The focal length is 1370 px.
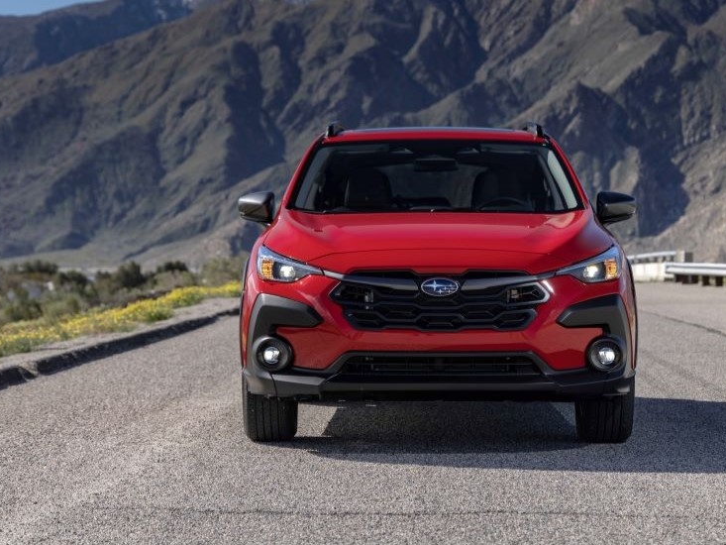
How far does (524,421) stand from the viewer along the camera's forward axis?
862cm

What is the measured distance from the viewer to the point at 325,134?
913cm

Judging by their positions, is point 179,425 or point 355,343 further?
point 179,425

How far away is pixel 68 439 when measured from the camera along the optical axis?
8.02 meters

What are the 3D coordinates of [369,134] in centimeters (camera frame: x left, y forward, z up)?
(-5, 906, 91)

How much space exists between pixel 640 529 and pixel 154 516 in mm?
2029

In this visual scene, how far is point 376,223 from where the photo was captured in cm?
773

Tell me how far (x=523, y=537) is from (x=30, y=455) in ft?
10.4

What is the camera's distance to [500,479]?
6611 millimetres

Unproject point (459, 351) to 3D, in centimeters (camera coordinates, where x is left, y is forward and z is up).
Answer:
(-49, 697, -40)

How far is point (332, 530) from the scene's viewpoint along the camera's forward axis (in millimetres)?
5550

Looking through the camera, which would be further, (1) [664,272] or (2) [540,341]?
(1) [664,272]

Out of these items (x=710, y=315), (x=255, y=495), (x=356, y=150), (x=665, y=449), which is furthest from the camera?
(x=710, y=315)

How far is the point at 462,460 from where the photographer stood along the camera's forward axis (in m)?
7.17

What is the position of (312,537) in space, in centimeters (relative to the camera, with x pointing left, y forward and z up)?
(20, 543, -105)

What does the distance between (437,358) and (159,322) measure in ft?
43.1

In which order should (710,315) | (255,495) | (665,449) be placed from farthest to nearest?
1. (710,315)
2. (665,449)
3. (255,495)

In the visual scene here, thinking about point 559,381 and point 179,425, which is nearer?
point 559,381

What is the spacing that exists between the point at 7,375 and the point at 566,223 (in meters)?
5.80

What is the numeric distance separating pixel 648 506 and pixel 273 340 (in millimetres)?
2204

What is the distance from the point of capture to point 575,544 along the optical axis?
5296 millimetres

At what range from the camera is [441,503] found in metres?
6.04

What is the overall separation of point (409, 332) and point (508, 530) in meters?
1.67
